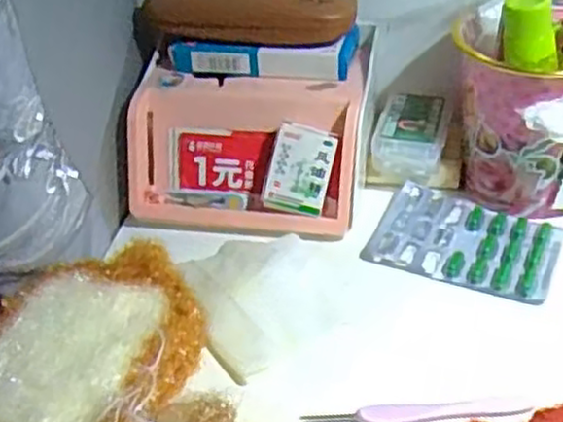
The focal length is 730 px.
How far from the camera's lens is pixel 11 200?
1.371 ft

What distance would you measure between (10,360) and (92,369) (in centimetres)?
5.1

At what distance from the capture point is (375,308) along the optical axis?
455mm

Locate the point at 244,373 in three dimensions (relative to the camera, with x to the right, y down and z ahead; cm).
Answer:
(-2.1, 9.3, 41.7)

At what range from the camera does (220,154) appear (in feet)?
1.74

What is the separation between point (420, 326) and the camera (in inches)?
17.57

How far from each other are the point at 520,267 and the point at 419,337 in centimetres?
9.1

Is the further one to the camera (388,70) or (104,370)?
(388,70)

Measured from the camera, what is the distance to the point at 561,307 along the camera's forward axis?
446mm

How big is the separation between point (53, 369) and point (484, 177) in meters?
0.32

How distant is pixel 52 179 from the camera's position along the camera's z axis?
0.43 m

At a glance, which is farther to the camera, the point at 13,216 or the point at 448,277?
the point at 448,277

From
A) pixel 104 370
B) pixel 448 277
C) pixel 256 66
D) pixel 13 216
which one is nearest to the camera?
pixel 104 370

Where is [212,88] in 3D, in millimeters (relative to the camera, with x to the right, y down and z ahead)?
(-51, -91, 540)

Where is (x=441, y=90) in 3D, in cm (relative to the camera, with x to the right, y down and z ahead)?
(12.8, -9.6, 57.8)

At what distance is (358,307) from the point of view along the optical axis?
454 millimetres

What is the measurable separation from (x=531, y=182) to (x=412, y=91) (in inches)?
5.19

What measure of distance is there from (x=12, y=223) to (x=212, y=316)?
130 millimetres

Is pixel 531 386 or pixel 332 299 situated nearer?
pixel 531 386

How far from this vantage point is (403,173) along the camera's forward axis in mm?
538

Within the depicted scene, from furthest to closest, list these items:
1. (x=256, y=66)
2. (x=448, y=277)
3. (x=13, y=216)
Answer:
(x=256, y=66) → (x=448, y=277) → (x=13, y=216)

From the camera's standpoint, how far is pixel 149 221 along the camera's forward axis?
21.27 inches

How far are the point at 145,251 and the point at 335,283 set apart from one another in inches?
4.83
